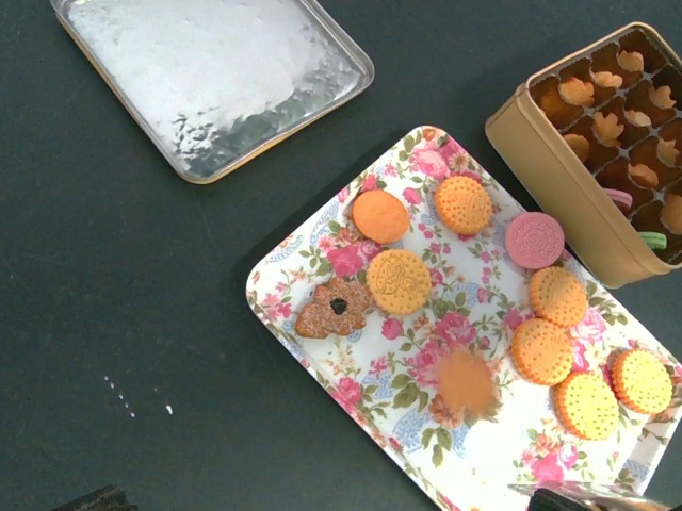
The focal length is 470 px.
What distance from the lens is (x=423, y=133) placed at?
37.3cm

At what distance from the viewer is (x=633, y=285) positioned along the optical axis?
397 millimetres

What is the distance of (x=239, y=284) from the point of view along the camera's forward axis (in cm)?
30.7

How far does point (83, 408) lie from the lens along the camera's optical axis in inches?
10.24

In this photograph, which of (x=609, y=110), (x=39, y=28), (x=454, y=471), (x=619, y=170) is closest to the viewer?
(x=454, y=471)

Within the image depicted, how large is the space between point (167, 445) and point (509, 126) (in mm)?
340

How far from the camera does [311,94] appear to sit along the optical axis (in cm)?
36.6

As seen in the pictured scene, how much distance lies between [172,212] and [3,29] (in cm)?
18.1

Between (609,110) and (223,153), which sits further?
(609,110)

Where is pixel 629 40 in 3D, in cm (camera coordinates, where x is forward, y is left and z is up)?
(42.3, -26.0, 19.4)

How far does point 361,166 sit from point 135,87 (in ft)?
0.573

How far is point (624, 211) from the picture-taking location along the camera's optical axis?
0.371 m

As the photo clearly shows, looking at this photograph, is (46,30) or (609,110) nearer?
(46,30)

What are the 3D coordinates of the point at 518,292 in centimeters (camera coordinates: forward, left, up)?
(35.9, -13.6, -2.8)

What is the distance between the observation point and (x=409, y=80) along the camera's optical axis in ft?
1.319

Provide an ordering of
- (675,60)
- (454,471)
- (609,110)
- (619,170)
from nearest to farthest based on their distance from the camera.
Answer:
1. (454,471)
2. (619,170)
3. (609,110)
4. (675,60)

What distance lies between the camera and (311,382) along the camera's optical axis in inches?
11.78

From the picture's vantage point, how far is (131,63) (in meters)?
0.333

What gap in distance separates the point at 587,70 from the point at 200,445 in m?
0.416

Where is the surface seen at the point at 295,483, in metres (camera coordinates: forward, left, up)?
(0.278, 0.028, -0.138)

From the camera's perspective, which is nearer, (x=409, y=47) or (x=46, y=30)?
(x=46, y=30)

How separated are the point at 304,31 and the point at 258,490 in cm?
34.5

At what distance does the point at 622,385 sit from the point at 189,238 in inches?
13.05
